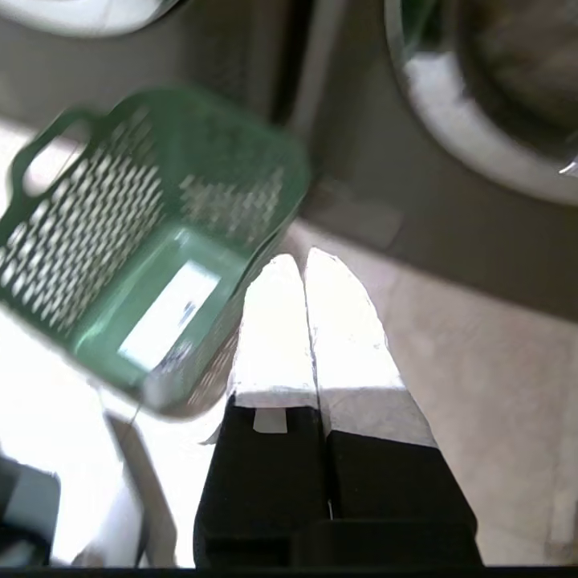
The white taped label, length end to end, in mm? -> about 207mm
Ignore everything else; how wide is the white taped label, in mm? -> about 69mm
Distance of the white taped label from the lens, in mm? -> about 902mm
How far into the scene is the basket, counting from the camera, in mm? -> about 894mm
